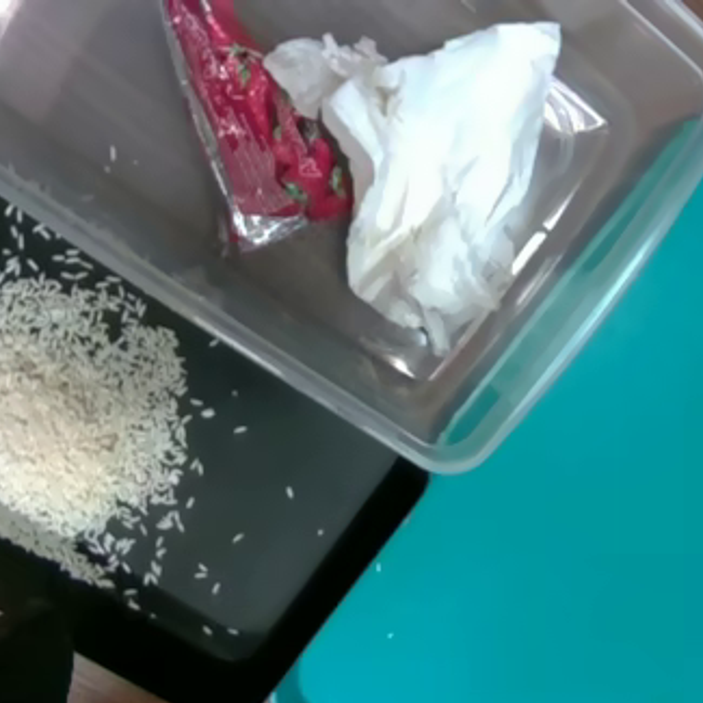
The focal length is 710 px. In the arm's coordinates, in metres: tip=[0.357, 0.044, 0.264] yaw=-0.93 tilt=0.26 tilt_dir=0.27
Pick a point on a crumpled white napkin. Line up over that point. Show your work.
Crumpled white napkin: pixel (440, 184)
Spot straight below the gripper: (355, 347)
Gap right in the picture ≈ 0.035 m
Gap up in the picture ≈ 0.077 m
Picture right, in the arm's axes = (cos(yaw), sin(yaw)) = (cos(-0.93), sin(-0.93)) = (0.598, -0.802)
Picture up, in the arm's axes = (-sin(yaw), cos(yaw)) = (0.802, 0.598)
Move = gap right × picture right + gap up × picture up = 0.035 × (0.598, -0.802) + 0.077 × (0.802, 0.598) = (0.083, 0.018) m
New position = tip + move = (0.357, 0.044) + (0.083, 0.018) = (0.440, 0.062) m
Length of the move = √(0.083² + 0.018²) = 0.085 m
Lined up to begin with (within 0.02 m)? 0.085 ≥ 0.02, so no
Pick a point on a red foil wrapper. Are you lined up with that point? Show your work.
Red foil wrapper: pixel (258, 120)
Spot straight below the gripper: (355, 347)
Gap right in the picture ≈ -0.042 m
Gap up in the picture ≈ 0.102 m
Picture right, in the arm's axes = (cos(yaw), sin(yaw)) = (cos(-0.93), sin(-0.93)) = (0.598, -0.802)
Picture up, in the arm's axes = (-sin(yaw), cos(yaw)) = (0.802, 0.598)
Move = gap right × picture right + gap up × picture up = -0.042 × (0.598, -0.802) + 0.102 × (0.802, 0.598) = (0.057, 0.095) m
New position = tip + move = (0.357, 0.044) + (0.057, 0.095) = (0.414, 0.139) m
Length of the move = √(0.057² + 0.095²) = 0.111 m
Lined up (within 0.02 m)? 0.111 ≥ 0.02, so no
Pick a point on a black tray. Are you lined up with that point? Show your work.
Black tray: pixel (299, 563)
Spot straight below the gripper: (355, 347)
Gap right in the picture ≈ -0.031 m
Gap up in the picture ≈ -0.120 m
Picture right, in the arm's axes = (cos(yaw), sin(yaw)) = (cos(-0.93), sin(-0.93)) = (0.598, -0.802)
Picture up, in the arm's axes = (-sin(yaw), cos(yaw)) = (0.802, 0.598)
Move = gap right × picture right + gap up × picture up = -0.031 × (0.598, -0.802) + (-0.120) × (0.802, 0.598) = (-0.115, -0.047) m
New position = tip + move = (0.357, 0.044) + (-0.115, -0.047) = (0.242, -0.003) m
Length of the move = √((-0.115)² + (-0.047)²) = 0.124 m
Lined up (within 0.02 m)? 0.124 ≥ 0.02, so no
